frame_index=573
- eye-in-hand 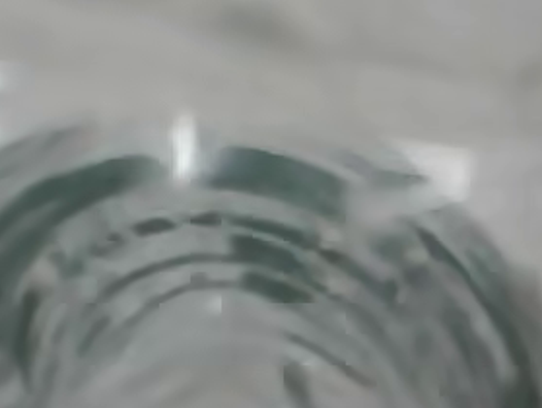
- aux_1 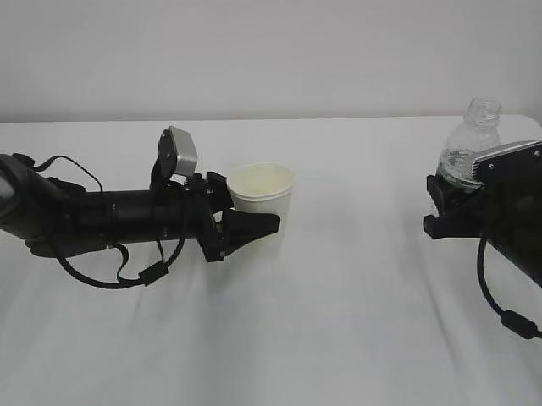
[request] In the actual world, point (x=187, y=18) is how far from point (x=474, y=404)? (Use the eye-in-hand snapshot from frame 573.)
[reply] 0.254 m
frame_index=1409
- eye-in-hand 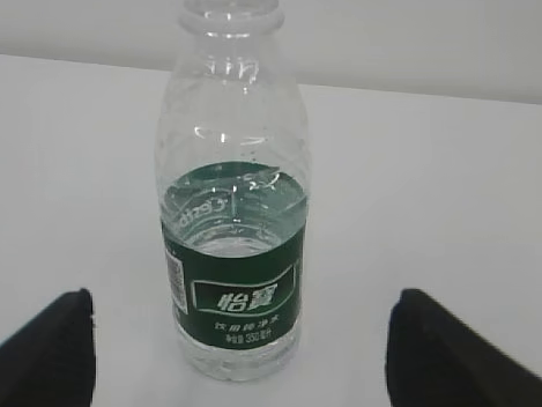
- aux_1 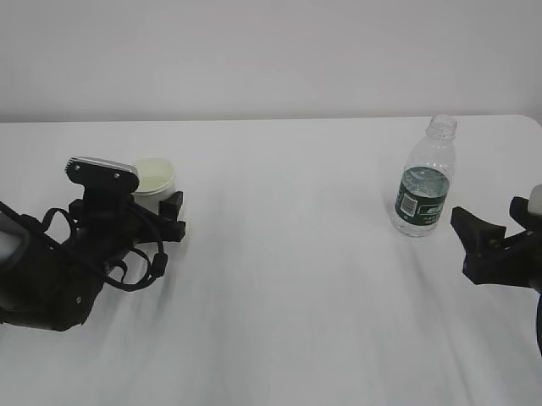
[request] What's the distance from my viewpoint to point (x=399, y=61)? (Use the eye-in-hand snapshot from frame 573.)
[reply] 0.358 m
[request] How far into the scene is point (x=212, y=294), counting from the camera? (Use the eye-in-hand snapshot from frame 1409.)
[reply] 0.211 m
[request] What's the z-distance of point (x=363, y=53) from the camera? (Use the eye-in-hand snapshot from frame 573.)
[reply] 0.354 m
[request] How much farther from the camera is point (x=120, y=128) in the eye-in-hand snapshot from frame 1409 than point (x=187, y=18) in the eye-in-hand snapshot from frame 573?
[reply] 0.079 m
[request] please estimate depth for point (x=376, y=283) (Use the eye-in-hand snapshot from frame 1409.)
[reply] 0.304 m
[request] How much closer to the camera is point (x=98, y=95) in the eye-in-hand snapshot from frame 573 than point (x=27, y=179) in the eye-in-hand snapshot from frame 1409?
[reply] 0.051 m
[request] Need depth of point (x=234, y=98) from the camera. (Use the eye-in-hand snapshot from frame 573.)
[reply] 0.325 m
